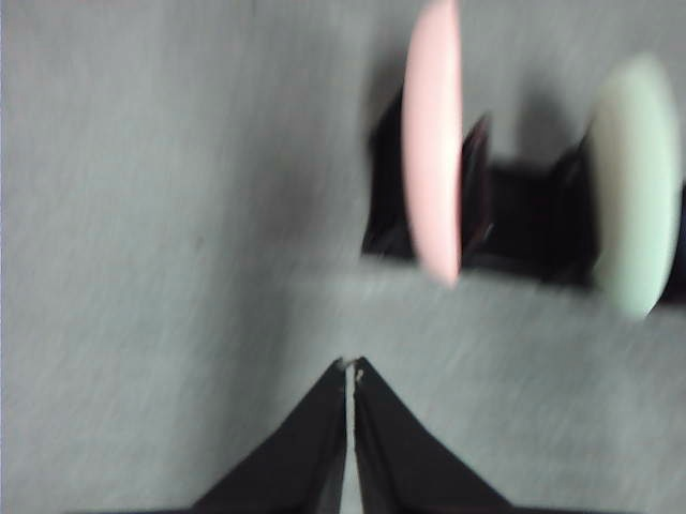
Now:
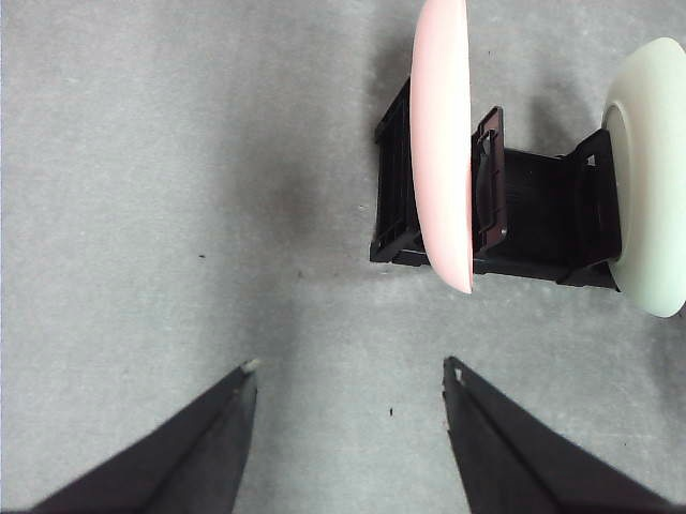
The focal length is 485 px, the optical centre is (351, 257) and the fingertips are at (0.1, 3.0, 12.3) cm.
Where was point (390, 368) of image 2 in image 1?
[379, 356]
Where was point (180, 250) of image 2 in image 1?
[179, 236]
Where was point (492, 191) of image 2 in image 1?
[479, 190]
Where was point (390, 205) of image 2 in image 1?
[383, 200]
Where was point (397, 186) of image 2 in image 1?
[389, 185]
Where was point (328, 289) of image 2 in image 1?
[321, 278]
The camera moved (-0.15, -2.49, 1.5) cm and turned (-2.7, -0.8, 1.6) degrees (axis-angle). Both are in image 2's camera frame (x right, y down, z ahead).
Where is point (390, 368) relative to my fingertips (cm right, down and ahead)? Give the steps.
Match in image 1: (379, 356)
Lens distortion: small
Corrected for the turn = (379, 356) rotated by (2.7, 0.8, -1.6) degrees = (388, 332)
Parallax in y = 332 − 368 = -36 px
Pixels from centre = 332 − 257 = 75 px
Depth = (focal length × move down − pixels from centre × move ahead) ÷ parallax = (485 × (-2.49) − 75 × 1.5) ÷ (-36) = (-1207.65 − 112.5) ÷ (-36) = -1320.15 ÷ (-36) = 36.7 cm
Right of the camera = (x − centre x) × depth ÷ focal length = (390 − 351) × 36.7 ÷ 485 = 3.0 cm
Down from the camera = (y − centre y) × depth ÷ focal length = (368 − 257) × 36.7 ÷ 485 = 8.4 cm
Offset = (right, down, depth) − fingertips = (3.0, 8.4, 36.7) − (0.1, 3.0, 12.3) = (2.9, 5.4, 24.4) cm
Between the fingers? no
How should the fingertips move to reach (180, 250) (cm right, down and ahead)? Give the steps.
Match in image 1: (179, 236)
Lens distortion: small
Corrected for the turn = (179, 236) rotated by (2.7, 0.8, -1.6) degrees = (185, 218)
Parallax in y = 218 − 250 = -32 px
Pixels from centre = 218 − 257 = -39 px
Depth = (focal length × move down − pixels from centre × move ahead) ÷ parallax = (485 × (-2.49) − (-39) × 1.5) ÷ (-32) = (-1207.65 − (-58.5)) ÷ (-32) = -1149.15 ÷ (-32) = 35.9 cm
Right of the camera ≈ -12.5 cm
Down from the camera ≈ -0.6 cm
Offset = (right, down, depth) − fingertips = (-12.5, -0.6, 35.9) − (0.1, 3.0, 12.3) = (-12.6, -3.6, 23.6) cm
Between the fingers? no
